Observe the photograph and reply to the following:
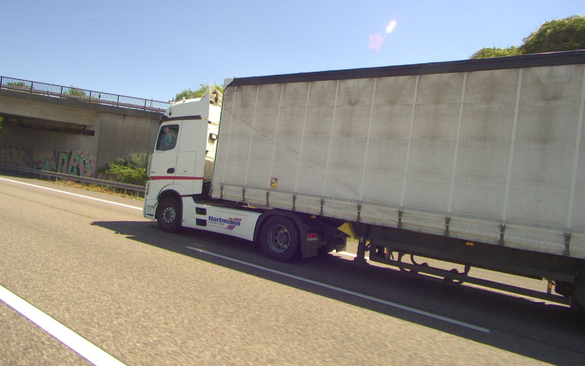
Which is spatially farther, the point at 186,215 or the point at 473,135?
the point at 186,215

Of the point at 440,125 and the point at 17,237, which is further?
the point at 17,237

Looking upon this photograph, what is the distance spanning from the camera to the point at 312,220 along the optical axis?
6.90 m

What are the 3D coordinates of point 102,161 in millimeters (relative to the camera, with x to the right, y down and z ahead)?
(-16505, -1775, 28809)

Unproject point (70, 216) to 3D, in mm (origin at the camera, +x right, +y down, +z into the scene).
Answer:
(-6684, 975, 9917)

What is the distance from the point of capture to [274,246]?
24.3ft

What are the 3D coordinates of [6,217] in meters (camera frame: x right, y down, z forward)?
(-7.27, 0.85, 8.36)

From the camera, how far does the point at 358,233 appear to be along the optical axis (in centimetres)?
717

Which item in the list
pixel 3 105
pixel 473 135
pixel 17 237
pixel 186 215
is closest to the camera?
pixel 473 135

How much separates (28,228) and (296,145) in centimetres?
627

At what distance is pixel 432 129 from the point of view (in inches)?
232

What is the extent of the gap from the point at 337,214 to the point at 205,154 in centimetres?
402

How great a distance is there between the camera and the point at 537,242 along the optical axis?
16.3ft

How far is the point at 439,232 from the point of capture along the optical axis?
5.62m

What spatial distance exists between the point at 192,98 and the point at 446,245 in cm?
728

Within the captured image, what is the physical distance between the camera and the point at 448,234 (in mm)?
5568

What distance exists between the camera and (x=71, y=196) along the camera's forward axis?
55.5 ft

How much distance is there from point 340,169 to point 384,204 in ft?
3.69

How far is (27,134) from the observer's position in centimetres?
3615

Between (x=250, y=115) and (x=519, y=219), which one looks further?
(x=250, y=115)

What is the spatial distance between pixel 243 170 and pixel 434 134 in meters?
4.24

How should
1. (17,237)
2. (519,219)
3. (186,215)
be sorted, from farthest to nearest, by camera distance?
(186,215) > (17,237) > (519,219)

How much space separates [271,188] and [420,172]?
10.4 feet
